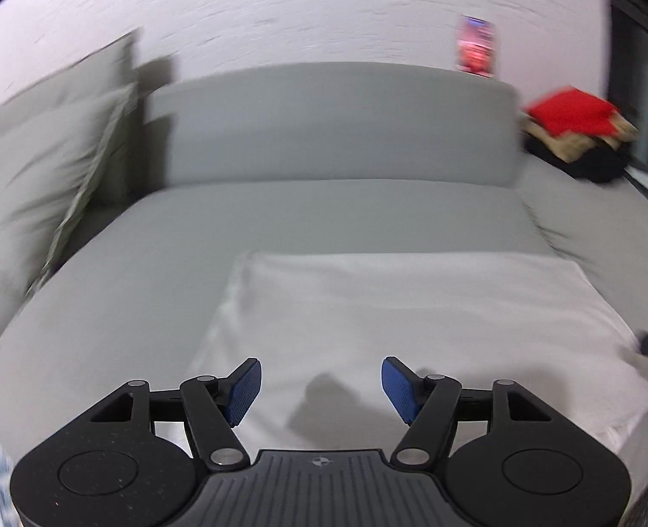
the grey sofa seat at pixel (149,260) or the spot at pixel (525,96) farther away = The spot at pixel (525,96).
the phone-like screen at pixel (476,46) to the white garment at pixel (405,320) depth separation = 30 cm.
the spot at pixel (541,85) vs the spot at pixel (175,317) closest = The spot at pixel (175,317).
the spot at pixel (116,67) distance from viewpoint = 53 cm.
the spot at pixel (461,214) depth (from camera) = 46 cm.
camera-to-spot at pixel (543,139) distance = 53 cm.
